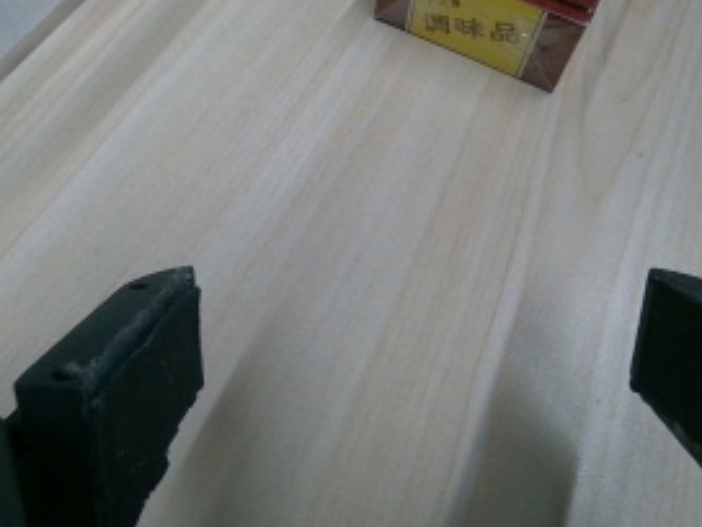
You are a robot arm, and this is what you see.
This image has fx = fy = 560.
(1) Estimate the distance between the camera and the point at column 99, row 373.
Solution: 65 mm.
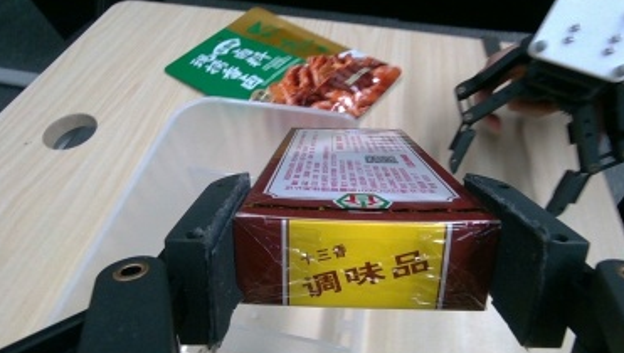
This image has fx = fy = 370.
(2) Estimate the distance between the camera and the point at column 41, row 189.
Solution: 324 mm.
